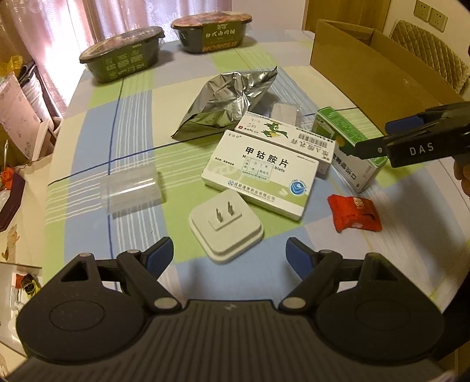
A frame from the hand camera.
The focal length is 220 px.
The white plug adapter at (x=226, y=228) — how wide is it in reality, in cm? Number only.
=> 6.2
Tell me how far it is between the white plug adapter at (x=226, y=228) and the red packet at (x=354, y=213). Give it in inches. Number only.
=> 5.9
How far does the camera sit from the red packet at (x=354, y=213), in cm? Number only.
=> 22.7
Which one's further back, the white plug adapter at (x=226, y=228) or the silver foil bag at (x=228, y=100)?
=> silver foil bag
